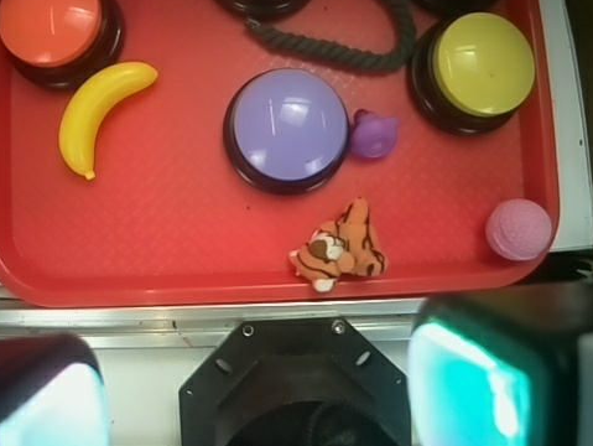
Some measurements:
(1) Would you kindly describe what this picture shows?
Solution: A red tray holds several colourful round buttons, a toy banana, a dark rope, a small purple toy, a striped toy animal and a pink ball, with part of a black gripper visible below.
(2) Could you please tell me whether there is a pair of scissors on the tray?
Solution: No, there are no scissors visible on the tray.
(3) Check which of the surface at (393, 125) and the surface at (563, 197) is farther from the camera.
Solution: The surface at (563, 197).
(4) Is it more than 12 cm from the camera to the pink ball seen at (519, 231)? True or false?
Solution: True.
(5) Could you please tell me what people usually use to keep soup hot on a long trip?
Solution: An insulated flask
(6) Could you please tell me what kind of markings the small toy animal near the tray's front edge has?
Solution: Dark stripes on orange
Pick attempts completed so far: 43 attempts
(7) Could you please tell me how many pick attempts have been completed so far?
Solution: 43 pick attempts have been completed so far.
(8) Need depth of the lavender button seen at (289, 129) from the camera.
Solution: 24.9 cm.
